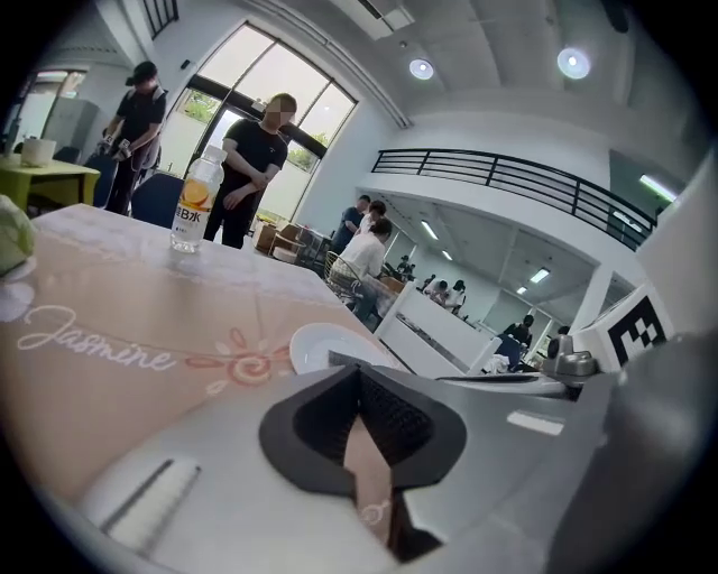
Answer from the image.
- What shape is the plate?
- Round
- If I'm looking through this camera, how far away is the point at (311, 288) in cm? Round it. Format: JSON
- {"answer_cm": 40}
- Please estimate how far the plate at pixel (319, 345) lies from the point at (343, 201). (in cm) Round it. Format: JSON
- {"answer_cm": 452}
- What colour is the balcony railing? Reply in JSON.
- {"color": "black"}
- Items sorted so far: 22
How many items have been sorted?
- 22 items have been sorted so far.
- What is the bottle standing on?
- The table
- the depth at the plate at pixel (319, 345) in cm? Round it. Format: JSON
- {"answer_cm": 22}
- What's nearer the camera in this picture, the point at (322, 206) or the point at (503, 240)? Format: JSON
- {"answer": "point at (503, 240)"}
